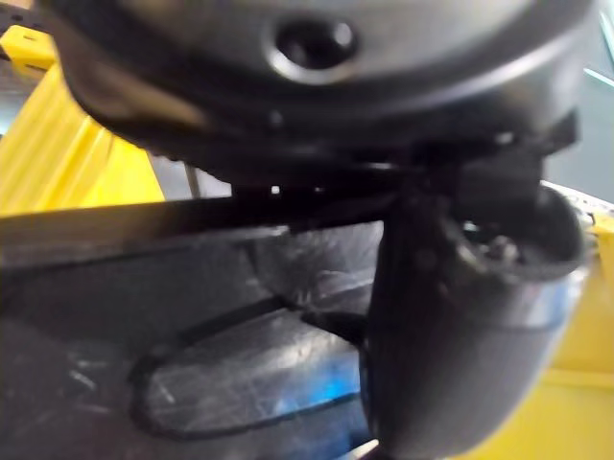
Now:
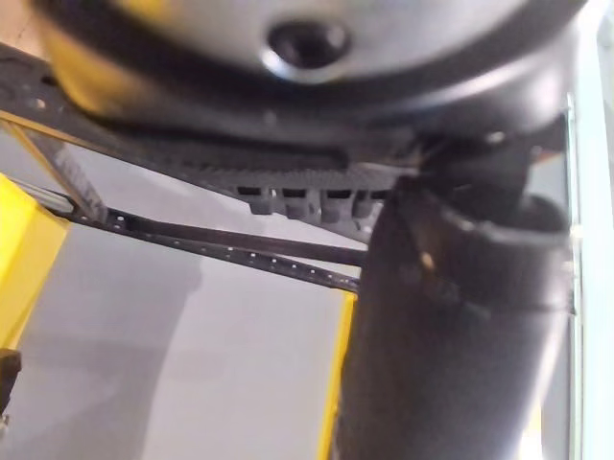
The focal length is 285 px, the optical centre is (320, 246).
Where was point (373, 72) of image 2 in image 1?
moved
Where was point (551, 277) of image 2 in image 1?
moved
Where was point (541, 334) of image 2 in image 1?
on the gripper
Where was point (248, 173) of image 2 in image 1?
on the gripper
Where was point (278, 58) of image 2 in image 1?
moved
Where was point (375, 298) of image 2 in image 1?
on the gripper
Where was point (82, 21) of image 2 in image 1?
on the gripper
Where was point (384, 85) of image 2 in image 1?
on the gripper
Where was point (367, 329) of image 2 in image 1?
on the gripper
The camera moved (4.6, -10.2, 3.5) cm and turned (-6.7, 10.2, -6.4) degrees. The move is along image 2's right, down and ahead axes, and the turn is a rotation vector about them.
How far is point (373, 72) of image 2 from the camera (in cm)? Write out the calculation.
Same point in image 1: it moved, so can't triangulate
Estimated depth ≈ 4.7 cm
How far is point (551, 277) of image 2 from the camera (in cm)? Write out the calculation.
Same point in image 1: it moved, so can't triangulate
Estimated depth ≈ 4.5 cm
